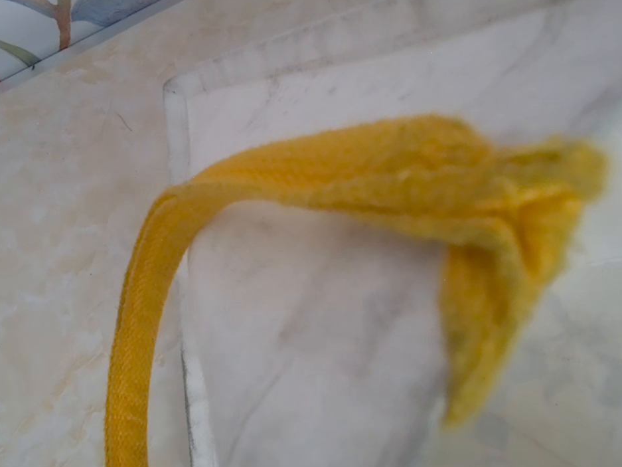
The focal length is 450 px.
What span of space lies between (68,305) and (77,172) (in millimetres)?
101

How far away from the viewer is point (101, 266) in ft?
1.081

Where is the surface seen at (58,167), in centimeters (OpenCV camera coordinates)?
(-20.7, -5.0, 34.4)

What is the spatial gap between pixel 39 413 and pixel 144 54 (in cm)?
27.9

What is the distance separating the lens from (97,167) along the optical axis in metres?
0.344

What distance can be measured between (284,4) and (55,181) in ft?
0.755

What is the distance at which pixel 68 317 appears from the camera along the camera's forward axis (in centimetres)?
32.2

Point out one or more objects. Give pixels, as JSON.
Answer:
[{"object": "yellow handle", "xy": [136, 388]}]

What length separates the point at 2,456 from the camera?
0.989 ft

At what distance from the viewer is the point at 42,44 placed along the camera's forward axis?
369mm

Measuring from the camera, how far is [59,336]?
0.319m

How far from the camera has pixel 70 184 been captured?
341 millimetres

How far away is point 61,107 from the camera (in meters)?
0.353

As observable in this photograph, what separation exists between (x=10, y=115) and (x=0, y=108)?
1.2cm

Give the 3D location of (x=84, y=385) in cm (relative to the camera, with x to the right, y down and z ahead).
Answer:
(-17.0, 10.7, 31.2)
